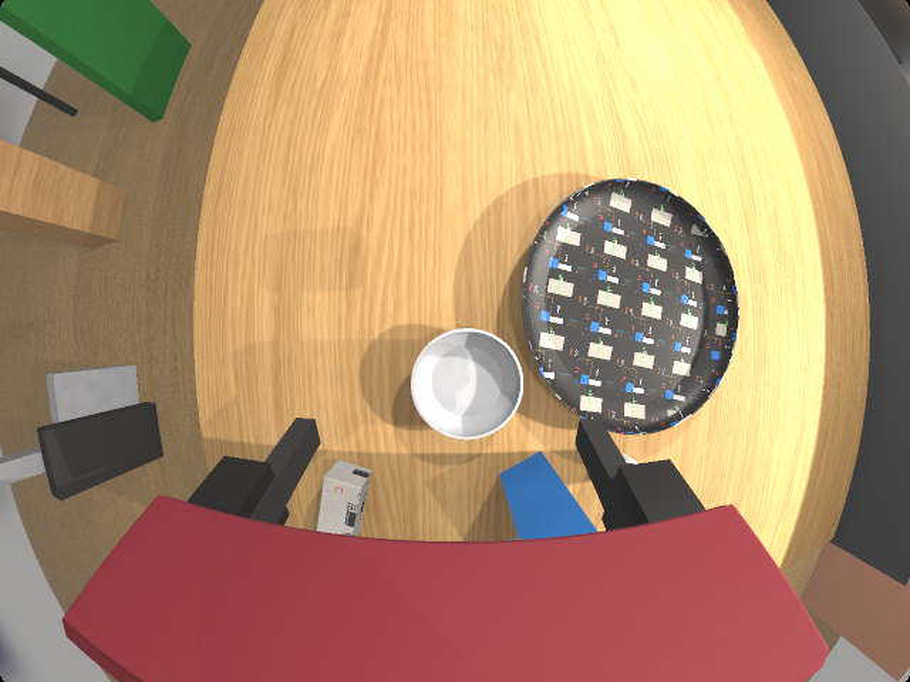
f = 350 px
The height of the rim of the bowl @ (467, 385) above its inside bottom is 2.0 cm.
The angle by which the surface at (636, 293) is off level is 0 degrees.
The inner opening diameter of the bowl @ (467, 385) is 9.1 cm.
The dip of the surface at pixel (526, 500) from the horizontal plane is 90 degrees.
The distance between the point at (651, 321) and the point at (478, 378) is 18.2 cm.
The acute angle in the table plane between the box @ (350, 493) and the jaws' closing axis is 75 degrees.
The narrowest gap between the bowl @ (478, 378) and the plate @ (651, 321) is 1.3 cm.
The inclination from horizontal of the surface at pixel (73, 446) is 90 degrees.
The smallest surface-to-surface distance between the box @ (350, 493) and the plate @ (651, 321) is 18.3 cm.
